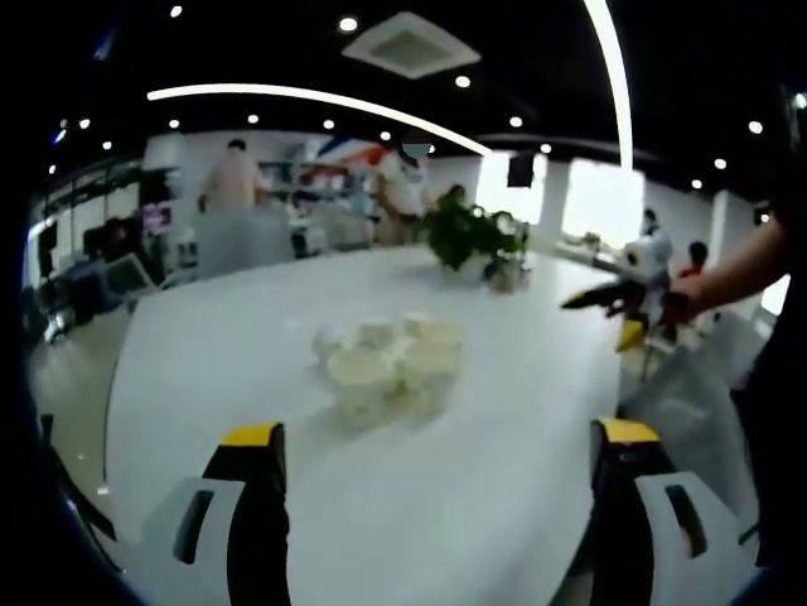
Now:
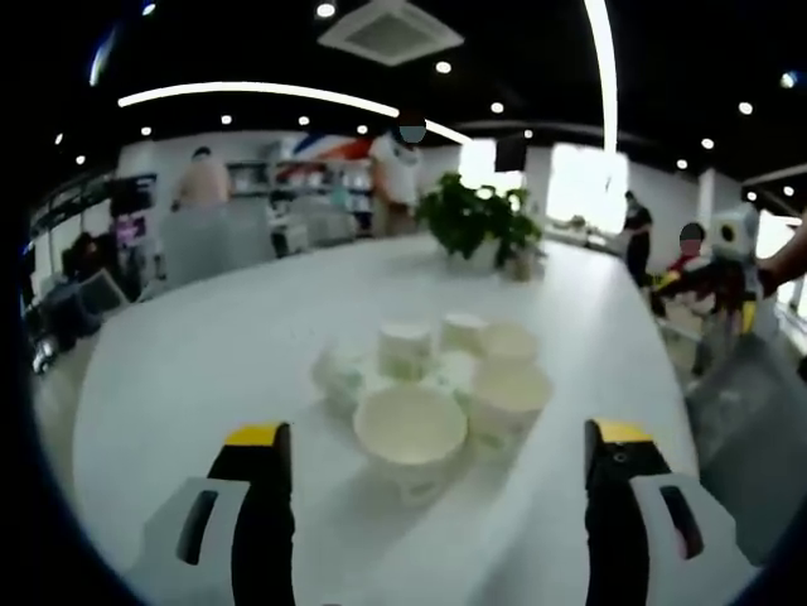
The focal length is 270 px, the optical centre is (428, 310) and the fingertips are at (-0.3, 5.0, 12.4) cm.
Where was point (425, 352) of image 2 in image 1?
[386, 335]
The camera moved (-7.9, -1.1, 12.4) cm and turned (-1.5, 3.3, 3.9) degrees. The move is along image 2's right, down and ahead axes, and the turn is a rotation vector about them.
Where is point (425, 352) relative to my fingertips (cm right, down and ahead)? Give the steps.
In image 1: (386, 335)
Lens distortion: small
Corrected for the turn = (386, 335) rotated by (1.5, -3.3, -3.9) degrees = (372, 331)
Parallax in x = 372 - 425 = -53 px
Pixels from centre = 372 - 428 = -56 px
Depth = (focal length * move right - pixels from centre * move ahead) / parallax = (270 * (-7.9) - (-56) * 12.4) / (-53) = (-2133 - (-694.4)) / (-53) = -1438.6 / (-53) = 27.1 cm
Right of the camera = (x - centre x) * depth / focal length = (425 - 428) * 27.1 / 270 = -0.3 cm
Down from the camera = (y - centre y) * depth / focal length = (352 - 310) * 27.1 / 270 = 4.2 cm
From the fingertips = (right, down, depth) - fingertips = (-0.3, 4.2, 27.1) - (-0.3, 5.0, 12.4) = (0.0, -0.8, 14.7) cm
Would the fingertips close on that exact spot? no
